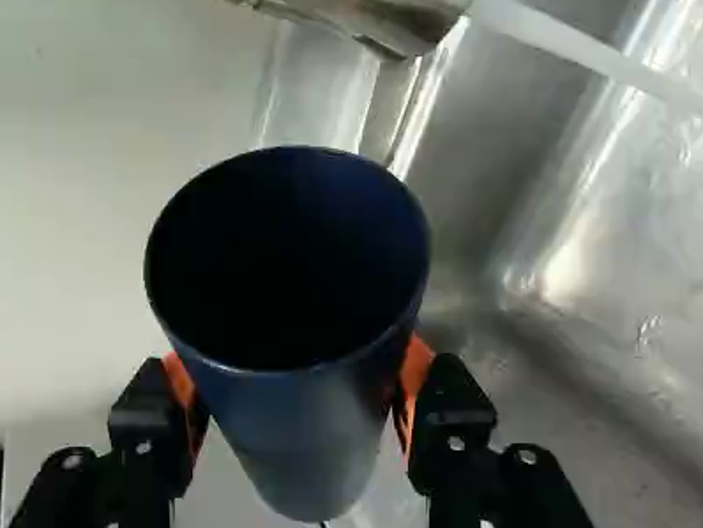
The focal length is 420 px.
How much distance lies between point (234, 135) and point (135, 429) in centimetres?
40.0

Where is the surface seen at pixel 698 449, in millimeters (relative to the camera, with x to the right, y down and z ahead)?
(291, 158, 393)

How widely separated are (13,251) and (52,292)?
61 mm

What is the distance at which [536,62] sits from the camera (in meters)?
0.413

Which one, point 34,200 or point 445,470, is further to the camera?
point 34,200

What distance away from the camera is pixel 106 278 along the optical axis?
1.500ft

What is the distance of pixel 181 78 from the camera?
1.315 ft

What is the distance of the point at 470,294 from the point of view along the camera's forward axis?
0.510m

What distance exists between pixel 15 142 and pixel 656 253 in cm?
61.0

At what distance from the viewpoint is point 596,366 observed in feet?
1.514

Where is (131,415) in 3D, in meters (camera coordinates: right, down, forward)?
(-0.062, 0.043, 0.113)

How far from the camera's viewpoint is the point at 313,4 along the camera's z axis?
17.4 cm

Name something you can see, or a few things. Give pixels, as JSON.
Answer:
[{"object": "dark blue cup", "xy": [308, 431]}]

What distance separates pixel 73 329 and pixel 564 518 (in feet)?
1.714

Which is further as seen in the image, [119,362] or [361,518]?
[119,362]

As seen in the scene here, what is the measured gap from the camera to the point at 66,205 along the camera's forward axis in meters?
0.397

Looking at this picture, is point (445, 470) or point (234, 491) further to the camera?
point (234, 491)

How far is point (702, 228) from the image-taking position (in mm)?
418
